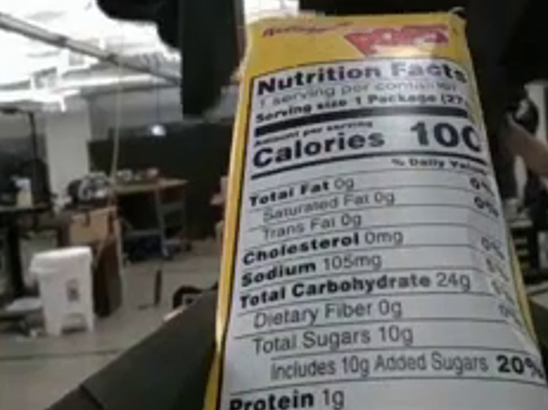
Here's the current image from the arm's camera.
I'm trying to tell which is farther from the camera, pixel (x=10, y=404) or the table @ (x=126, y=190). the table @ (x=126, y=190)
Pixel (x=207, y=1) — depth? 0.6 ft
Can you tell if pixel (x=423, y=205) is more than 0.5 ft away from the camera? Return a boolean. false
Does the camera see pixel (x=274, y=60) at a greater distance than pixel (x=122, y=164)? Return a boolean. false
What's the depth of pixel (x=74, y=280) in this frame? 18.6 ft
